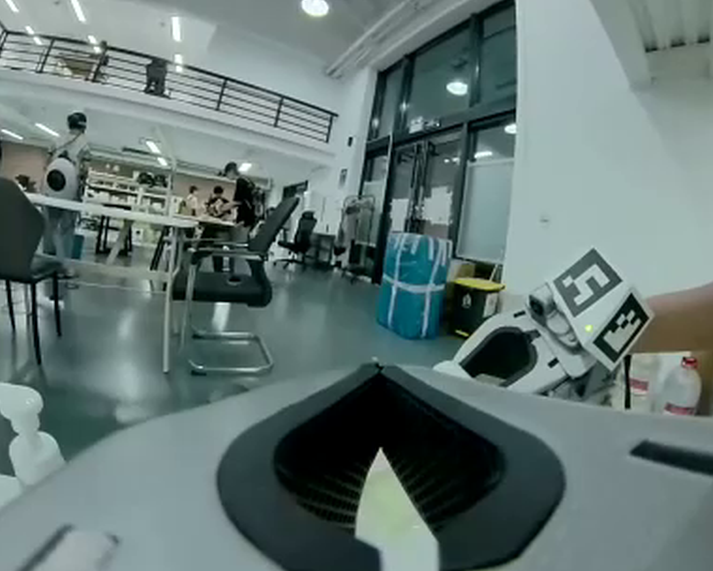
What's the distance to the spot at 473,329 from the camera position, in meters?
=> 2.517
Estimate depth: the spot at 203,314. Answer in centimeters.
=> 228.1
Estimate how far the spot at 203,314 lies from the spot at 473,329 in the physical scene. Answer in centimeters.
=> 236.1
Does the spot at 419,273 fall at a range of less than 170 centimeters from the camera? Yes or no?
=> No.
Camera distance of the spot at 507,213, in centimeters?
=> 294.1
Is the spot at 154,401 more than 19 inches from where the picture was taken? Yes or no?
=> Yes.
